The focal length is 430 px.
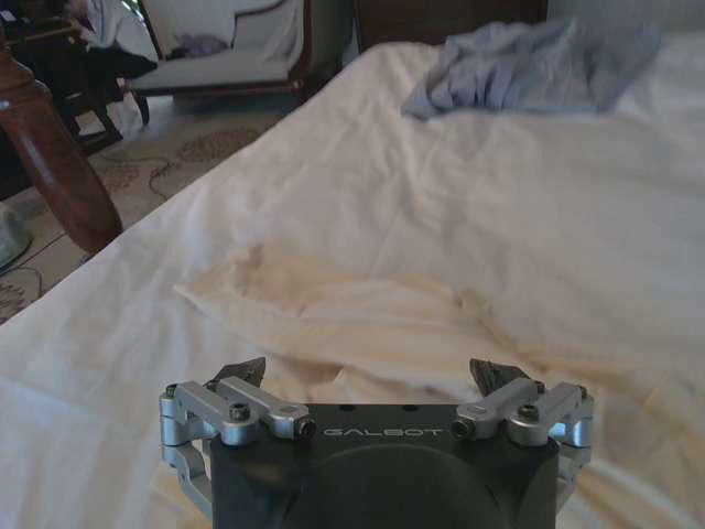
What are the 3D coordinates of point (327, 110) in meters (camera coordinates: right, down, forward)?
(-0.045, -0.371, 1.022)

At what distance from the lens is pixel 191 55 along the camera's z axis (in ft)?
11.38

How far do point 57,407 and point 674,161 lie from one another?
811 mm

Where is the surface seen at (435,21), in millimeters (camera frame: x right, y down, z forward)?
(539, -1483, 2580)

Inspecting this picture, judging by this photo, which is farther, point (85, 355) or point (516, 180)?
point (516, 180)

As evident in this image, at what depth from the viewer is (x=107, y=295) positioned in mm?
542

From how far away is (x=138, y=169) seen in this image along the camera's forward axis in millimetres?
2701

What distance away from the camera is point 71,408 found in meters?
0.40

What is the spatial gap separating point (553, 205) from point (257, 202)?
42.9 centimetres

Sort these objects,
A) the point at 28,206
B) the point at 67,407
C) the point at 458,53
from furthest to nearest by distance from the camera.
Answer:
the point at 28,206, the point at 458,53, the point at 67,407

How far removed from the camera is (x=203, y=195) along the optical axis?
2.362ft

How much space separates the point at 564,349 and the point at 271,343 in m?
0.27

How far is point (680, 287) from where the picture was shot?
41.3 centimetres

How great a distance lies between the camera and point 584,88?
0.81m

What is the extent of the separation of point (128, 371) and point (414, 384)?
0.30 metres

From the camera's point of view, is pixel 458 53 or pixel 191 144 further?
pixel 191 144

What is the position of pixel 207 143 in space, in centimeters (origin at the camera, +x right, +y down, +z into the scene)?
(-93.1, -82.6, 287.9)

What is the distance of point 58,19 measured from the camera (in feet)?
9.40

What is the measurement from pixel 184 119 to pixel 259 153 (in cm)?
301.9

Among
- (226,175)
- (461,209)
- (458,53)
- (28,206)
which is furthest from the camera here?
(28,206)

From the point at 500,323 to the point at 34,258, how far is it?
87.38 inches

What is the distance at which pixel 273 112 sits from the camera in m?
3.21

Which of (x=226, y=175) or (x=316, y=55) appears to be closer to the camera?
(x=226, y=175)
